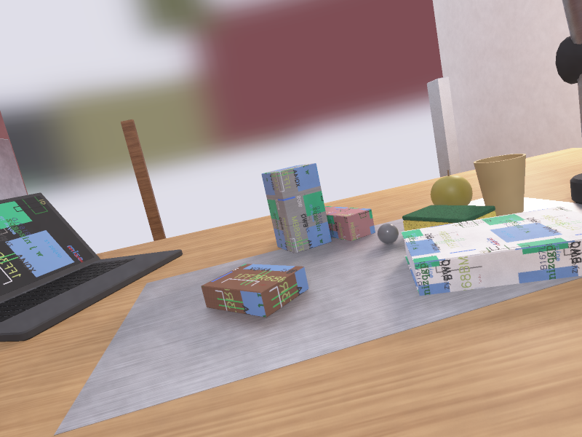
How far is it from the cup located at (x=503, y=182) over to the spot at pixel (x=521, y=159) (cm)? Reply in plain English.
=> About 3.8cm apart.
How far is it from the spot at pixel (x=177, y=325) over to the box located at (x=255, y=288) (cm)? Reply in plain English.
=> About 9.9cm apart.
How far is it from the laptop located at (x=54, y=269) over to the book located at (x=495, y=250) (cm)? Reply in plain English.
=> About 76.8cm apart.
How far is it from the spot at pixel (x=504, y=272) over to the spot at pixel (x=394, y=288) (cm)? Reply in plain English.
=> About 10.0cm apart.
